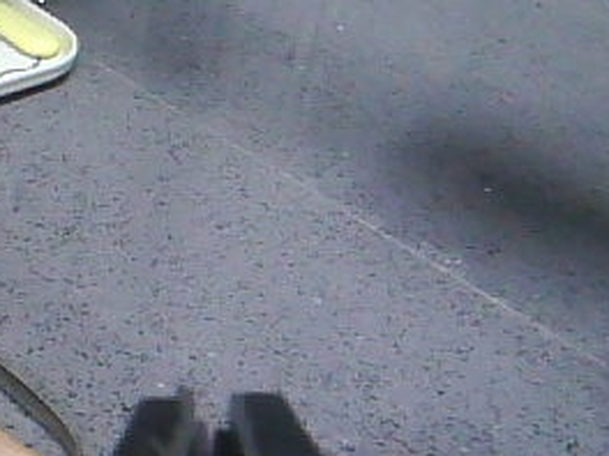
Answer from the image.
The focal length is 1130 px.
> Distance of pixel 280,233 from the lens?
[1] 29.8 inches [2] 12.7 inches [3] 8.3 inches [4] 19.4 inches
4
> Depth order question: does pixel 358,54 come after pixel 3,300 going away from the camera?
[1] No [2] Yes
2
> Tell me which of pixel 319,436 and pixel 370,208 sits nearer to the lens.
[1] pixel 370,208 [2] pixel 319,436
2
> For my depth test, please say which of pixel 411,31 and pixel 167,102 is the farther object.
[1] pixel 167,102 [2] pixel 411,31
2
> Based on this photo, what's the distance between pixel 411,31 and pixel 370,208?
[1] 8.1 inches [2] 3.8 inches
1
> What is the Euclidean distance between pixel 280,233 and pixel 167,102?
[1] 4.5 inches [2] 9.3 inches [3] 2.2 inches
1
